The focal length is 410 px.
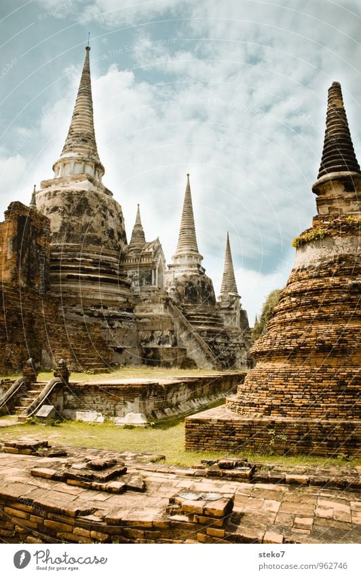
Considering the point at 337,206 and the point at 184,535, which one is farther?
the point at 337,206

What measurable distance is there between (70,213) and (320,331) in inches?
727

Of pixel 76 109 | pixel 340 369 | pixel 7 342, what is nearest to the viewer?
pixel 340 369

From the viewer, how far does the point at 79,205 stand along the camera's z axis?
78.5ft

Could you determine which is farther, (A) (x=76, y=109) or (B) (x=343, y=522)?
(A) (x=76, y=109)

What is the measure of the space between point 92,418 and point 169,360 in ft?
29.8

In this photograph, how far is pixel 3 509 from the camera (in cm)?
462

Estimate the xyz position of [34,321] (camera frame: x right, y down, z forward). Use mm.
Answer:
(-5864, 1306, 16312)

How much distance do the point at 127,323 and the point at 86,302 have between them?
7.61 ft

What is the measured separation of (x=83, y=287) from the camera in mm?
21141

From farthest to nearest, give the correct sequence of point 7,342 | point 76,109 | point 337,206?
point 76,109, point 7,342, point 337,206

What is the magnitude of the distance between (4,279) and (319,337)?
1318cm

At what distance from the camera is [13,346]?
14781mm

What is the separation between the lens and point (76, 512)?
4180mm

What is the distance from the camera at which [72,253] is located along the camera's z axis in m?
22.4

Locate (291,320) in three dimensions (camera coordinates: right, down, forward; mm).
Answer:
(2593, 745, 9508)

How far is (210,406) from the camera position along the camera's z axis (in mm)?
16484

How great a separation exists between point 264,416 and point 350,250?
175 inches

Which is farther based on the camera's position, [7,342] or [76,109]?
[76,109]

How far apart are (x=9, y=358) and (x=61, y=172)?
51.1 ft

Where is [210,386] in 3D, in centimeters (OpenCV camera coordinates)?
(129, 417, 1738)

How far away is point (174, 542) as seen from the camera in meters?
3.91

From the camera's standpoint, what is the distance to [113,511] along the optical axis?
14.1 feet
